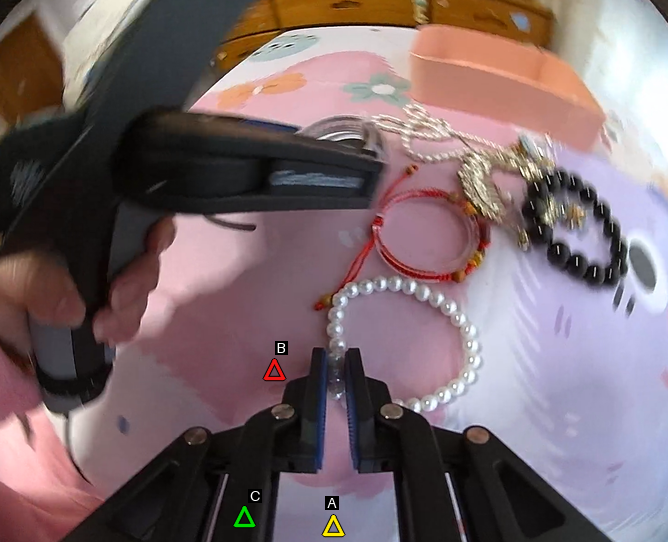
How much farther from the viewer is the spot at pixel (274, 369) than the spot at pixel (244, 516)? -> 3.7 inches
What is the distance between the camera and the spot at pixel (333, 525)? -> 3.6 inches
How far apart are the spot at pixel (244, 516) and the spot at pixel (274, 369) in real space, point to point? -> 3.7 inches
